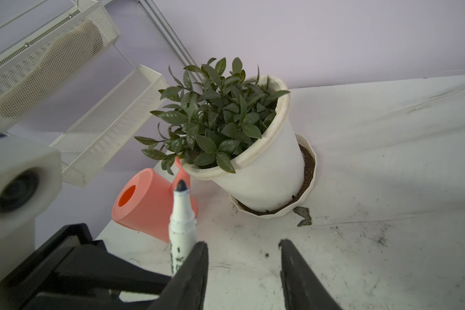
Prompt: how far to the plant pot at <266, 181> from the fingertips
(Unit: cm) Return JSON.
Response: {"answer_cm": 12.9}

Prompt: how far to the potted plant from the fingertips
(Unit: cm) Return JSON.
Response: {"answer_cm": 10.8}

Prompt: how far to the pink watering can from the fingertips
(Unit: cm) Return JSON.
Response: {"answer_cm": 24.8}

